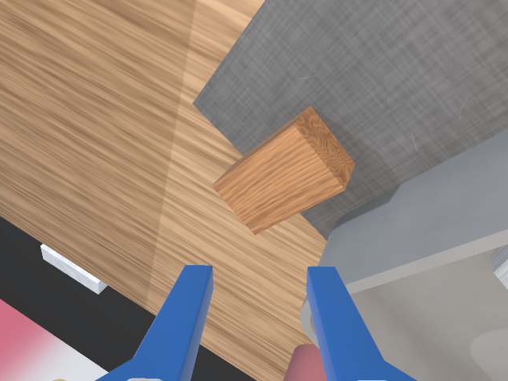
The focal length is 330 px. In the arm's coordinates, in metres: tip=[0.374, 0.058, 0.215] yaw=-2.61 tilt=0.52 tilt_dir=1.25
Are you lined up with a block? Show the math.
Block: at (286, 173)
Going straight down, the gripper lands at: (349, 116)
Offset right in the image ~ -0.030 m
Offset up in the image ~ -0.033 m
Image right, in the arm's axes = (cos(yaw), sin(yaw)) = (cos(-2.61), sin(-2.61)) = (-0.862, -0.507)
Image up, in the arm's axes = (-sin(yaw), cos(yaw)) = (0.507, -0.862)
Move = offset right * image right + offset up * image up = -0.030 * (-0.862, -0.507) + (-0.033) * (0.507, -0.862) = (0.009, 0.044) m
Target = tip + move = (0.374, 0.058) + (0.009, 0.044) = (0.383, 0.102) m
Distance to move = sqrt(0.009**2 + 0.044**2) = 0.045 m
Lined up (within 0.02 m)? 0.045 >= 0.02, so no
